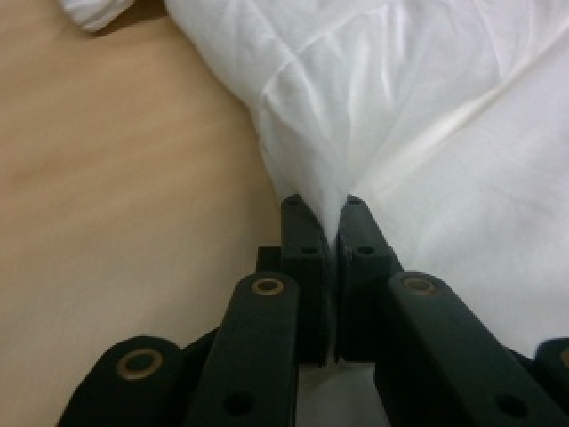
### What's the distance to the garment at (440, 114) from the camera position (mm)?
140

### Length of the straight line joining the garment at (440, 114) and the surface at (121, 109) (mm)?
116

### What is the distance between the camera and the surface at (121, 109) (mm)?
140

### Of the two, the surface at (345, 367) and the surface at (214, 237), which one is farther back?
surface at (214, 237)

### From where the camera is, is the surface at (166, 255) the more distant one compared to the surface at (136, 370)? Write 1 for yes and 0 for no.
1

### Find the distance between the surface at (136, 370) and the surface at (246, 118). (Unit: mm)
89

